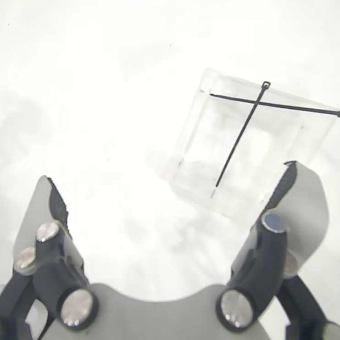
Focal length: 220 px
The distance between the lens and the spot at (69, 38) is 21 cm.
The spot at (129, 91) is at a depth of 21 cm.
Relative to the camera, the spot at (162, 168) sits at a depth of 21 cm.
The distance between the lens and the spot at (99, 195) is 24 cm.
Between the spot at (41, 110) and the spot at (175, 129), the lens is nearest to the spot at (175, 129).
